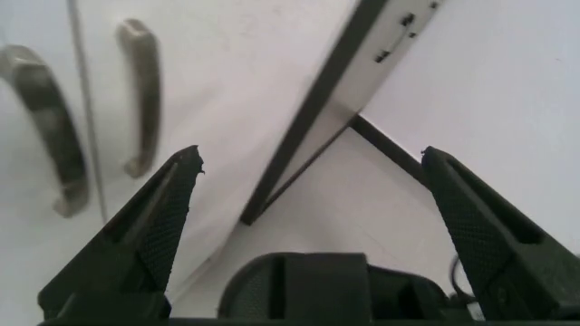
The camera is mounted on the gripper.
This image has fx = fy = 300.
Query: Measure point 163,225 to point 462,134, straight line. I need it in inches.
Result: Around 39.5 inches, point to point.
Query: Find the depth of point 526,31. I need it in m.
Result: Its depth is about 0.709 meters.
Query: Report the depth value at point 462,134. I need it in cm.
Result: 90.6 centimeters or so.
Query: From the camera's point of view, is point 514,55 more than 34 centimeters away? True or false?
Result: true
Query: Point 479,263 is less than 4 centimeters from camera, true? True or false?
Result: false
